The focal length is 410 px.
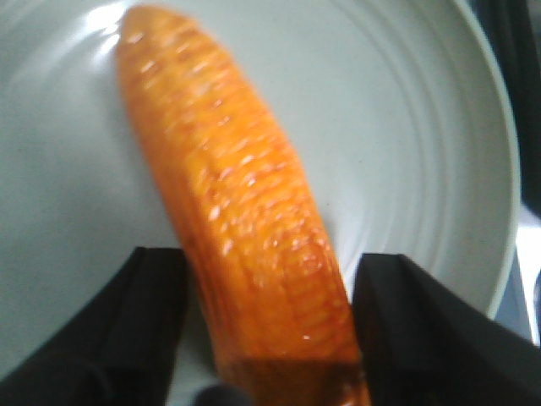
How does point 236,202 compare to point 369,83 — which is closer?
point 236,202

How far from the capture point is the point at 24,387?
0.064 m

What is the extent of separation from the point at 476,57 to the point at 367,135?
0.042 metres

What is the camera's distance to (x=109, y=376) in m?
0.072

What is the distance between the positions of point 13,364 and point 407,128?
14.9 centimetres

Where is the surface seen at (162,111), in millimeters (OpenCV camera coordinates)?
(-27, -18, 104)

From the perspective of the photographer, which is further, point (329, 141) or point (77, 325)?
point (329, 141)

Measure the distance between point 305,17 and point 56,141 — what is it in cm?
9.2

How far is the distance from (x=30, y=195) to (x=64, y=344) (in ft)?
0.223

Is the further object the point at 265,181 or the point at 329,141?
the point at 329,141

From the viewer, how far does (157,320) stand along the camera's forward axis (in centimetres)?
8.3

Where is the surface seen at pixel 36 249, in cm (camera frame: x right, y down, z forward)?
(-7.2, 2.0, 12.8)

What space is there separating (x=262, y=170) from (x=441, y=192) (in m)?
0.076

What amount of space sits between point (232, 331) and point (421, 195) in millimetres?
86

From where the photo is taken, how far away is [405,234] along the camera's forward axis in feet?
0.488

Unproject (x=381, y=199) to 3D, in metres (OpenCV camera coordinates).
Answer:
(0.040, 0.005, 0.149)

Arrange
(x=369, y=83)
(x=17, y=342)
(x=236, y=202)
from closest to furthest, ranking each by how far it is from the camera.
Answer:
(x=236, y=202), (x=17, y=342), (x=369, y=83)

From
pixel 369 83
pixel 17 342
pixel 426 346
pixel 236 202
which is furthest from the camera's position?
pixel 369 83

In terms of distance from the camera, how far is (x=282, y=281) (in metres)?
0.099

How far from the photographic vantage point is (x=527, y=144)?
134mm

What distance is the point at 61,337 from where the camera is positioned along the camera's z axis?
0.077 metres

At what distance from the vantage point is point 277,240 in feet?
0.331

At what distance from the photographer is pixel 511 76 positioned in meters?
0.136
